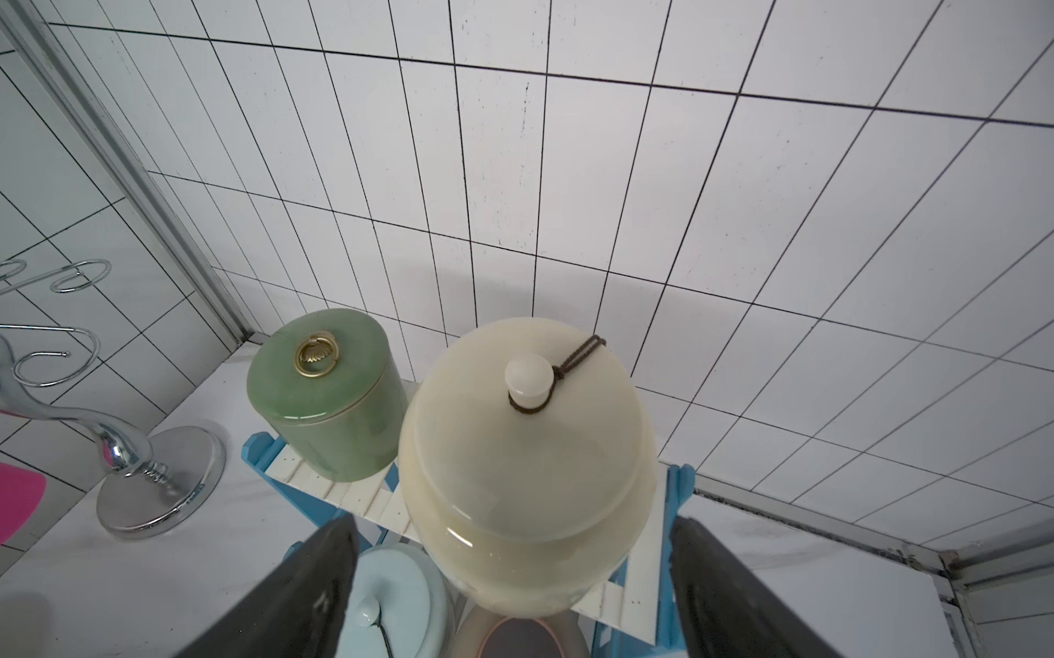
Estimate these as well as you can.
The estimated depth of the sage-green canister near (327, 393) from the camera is 8.0 in.
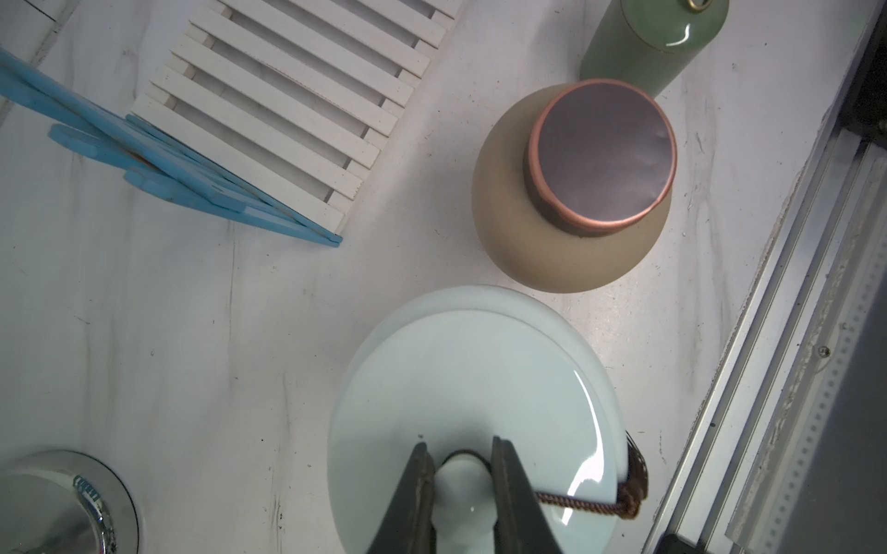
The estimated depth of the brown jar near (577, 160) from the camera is 5.8 in.
